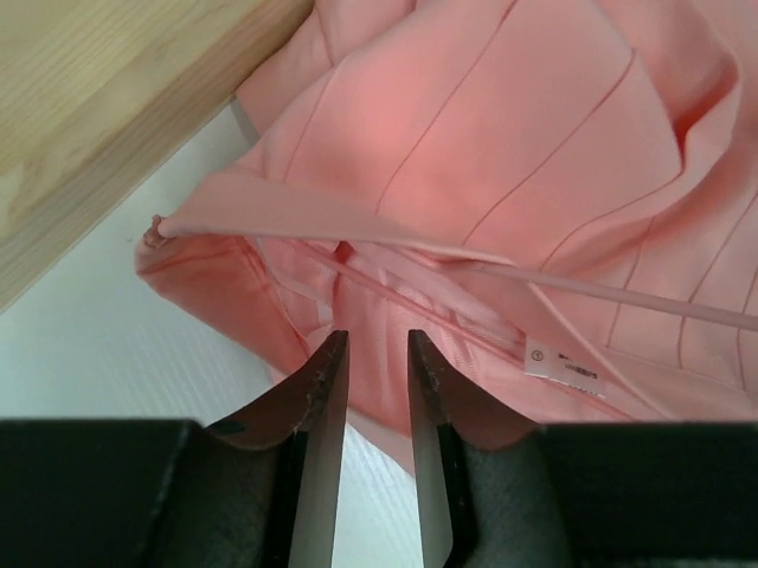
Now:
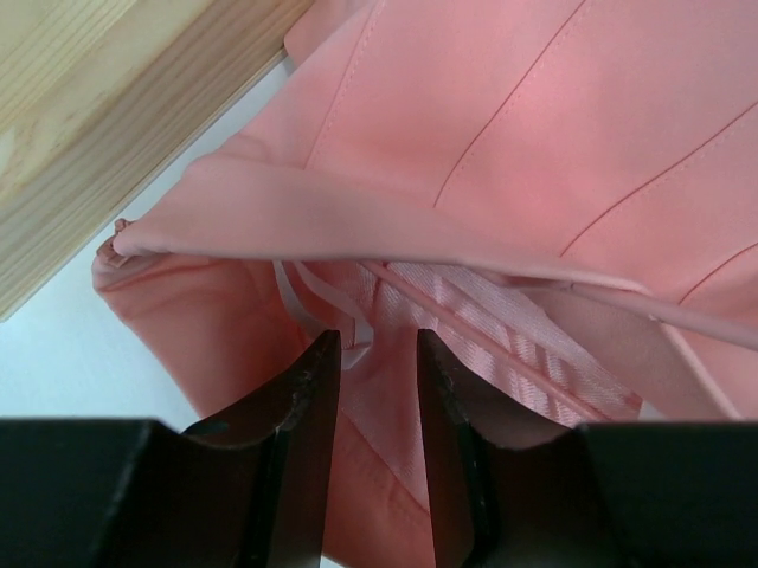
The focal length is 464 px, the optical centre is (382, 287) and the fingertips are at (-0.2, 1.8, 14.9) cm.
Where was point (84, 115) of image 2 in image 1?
[89, 150]
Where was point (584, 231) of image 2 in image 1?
[476, 226]
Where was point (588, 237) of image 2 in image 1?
[479, 230]
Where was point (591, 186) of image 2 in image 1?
[477, 195]
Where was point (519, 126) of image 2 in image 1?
[428, 158]
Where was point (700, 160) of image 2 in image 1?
[541, 174]
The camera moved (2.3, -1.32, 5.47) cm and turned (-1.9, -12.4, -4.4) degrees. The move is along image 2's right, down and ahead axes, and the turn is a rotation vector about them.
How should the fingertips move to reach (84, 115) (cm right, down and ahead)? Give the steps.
Same point in image 1: (89, 150)
Lens distortion: small
Without the rotation = (89, 150) rotated by (1.9, 12.4, 4.4) degrees = (222, 131)
Parallax in x = 222 − 84 = 138 px
Pixels from centre = 222 − 382 = -160 px
Depth = (focal length × move right − pixels from centre × move ahead) ÷ parallax = (464 × 2.3 − (-160) × 5.47) ÷ 138 = (1067.2 − (-875.2)) ÷ 138 = 1942.4 ÷ 138 = 14.1 cm
Right of the camera ≈ -9.2 cm
Down from the camera ≈ -5.3 cm
Offset = (right, down, depth) − fingertips = (-9.2, -5.3, 14.1) − (-0.2, 1.8, 14.9) = (-9.0, -7.1, -0.8) cm
Is that point where the fingertips would close? no
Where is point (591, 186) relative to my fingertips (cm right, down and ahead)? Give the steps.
Same point in image 1: (477, 195)
Lens distortion: small
Without the rotation = (477, 195) rotated by (1.9, 12.4, 4.4) degrees = (598, 184)
Parallax in x = 598 − 591 = 7 px, too small to triangulate
Depth by eye ≈ 14.0 cm
Right of the camera = (x − centre x) × depth ÷ focal length = (591 − 382) × 14.0 ÷ 464 = 6.3 cm
Down from the camera = (y − centre y) × depth ÷ focal length = (186 − 287) × 14.0 ÷ 464 = -3.0 cm
Offset = (right, down, depth) − fingertips = (6.3, -3.0, 14.0) − (-0.2, 1.8, 14.9) = (6.5, -4.8, -0.9) cm
Is that point where the fingertips would close? no
